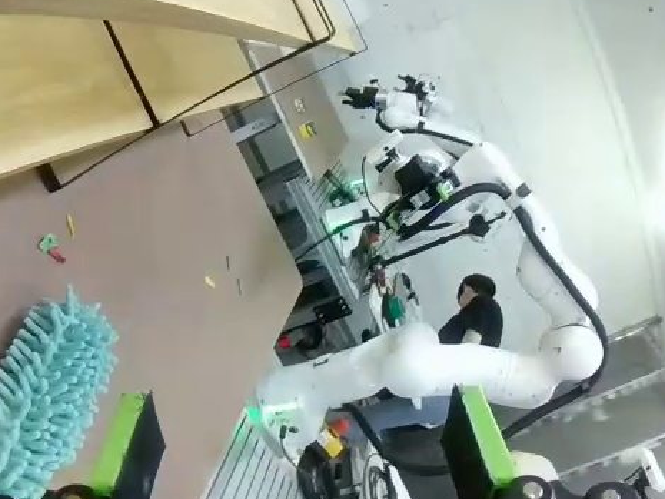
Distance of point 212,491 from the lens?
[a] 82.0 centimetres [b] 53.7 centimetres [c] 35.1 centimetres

[a]

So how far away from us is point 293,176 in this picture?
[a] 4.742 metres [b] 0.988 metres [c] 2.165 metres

[c]

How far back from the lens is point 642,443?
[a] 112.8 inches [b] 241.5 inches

[a]

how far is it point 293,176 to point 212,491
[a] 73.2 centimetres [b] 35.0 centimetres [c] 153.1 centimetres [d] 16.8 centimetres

[c]

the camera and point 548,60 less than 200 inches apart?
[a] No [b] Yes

[b]

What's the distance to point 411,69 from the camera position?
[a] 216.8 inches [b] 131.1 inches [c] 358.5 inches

[b]

